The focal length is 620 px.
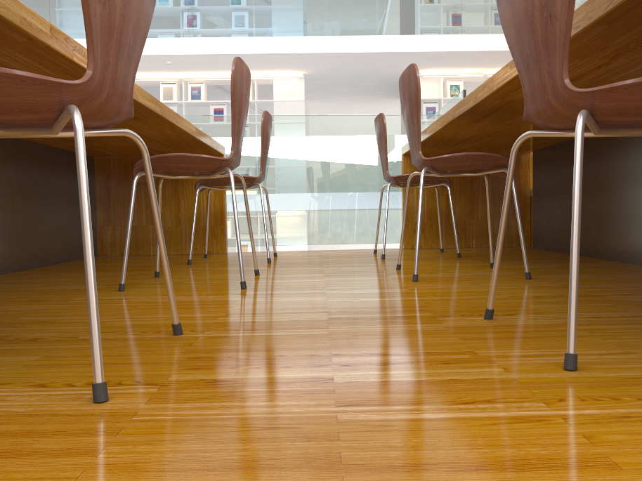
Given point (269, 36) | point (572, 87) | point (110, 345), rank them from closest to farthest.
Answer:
point (572, 87) → point (110, 345) → point (269, 36)

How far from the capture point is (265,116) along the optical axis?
2.82m

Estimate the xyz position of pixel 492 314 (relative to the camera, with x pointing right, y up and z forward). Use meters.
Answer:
(0.35, -0.15, 1.25)

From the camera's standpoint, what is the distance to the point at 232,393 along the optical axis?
2.51ft

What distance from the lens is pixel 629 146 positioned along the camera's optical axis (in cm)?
244

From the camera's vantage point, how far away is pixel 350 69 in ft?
30.1

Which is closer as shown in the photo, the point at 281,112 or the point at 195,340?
the point at 195,340

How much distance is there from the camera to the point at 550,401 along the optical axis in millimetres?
707

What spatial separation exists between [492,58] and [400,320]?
819 cm

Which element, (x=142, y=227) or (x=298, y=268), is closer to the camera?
(x=298, y=268)

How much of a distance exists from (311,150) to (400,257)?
1.50 meters

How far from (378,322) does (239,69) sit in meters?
0.99

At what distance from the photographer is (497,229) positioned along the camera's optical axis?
12.1 ft

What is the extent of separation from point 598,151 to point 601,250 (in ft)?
1.42

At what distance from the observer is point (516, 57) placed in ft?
3.69

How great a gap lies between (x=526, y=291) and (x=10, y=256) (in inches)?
79.0

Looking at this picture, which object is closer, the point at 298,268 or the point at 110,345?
the point at 110,345

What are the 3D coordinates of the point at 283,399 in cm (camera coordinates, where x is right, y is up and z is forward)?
(-4, -19, 74)

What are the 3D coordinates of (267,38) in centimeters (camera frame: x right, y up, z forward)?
(-71, 265, 823)

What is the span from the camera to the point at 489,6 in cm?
833

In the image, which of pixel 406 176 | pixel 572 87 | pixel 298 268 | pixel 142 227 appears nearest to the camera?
pixel 572 87

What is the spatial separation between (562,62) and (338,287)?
1.04 m

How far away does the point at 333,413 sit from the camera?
2.23ft
